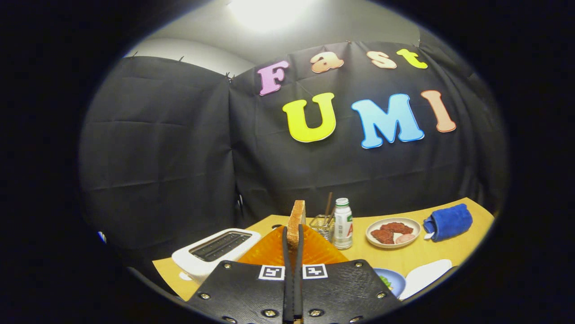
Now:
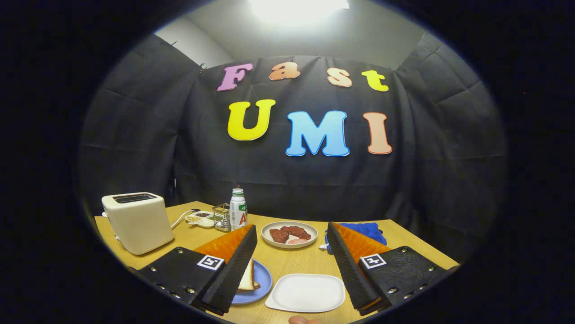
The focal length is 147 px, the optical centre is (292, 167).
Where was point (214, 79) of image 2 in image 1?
[251, 84]
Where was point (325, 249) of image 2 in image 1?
[430, 239]
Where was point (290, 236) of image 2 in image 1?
[395, 234]
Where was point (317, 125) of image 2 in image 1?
[385, 111]
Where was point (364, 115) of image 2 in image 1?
[422, 94]
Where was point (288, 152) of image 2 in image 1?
[365, 145]
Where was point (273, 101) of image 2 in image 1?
[331, 94]
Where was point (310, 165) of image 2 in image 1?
[389, 155]
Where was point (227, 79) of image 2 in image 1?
[267, 81]
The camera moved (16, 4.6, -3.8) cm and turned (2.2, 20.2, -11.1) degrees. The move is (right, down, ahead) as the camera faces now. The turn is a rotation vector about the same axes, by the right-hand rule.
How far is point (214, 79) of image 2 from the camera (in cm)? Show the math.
Match in image 1: (251, 84)
Lens distortion: too large to triangulate
Depth by eye ≈ 95.4 cm
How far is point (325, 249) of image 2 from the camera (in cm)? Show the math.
Match in image 1: (430, 239)
Lens distortion: too large to triangulate
Depth by eye ≈ 38.1 cm
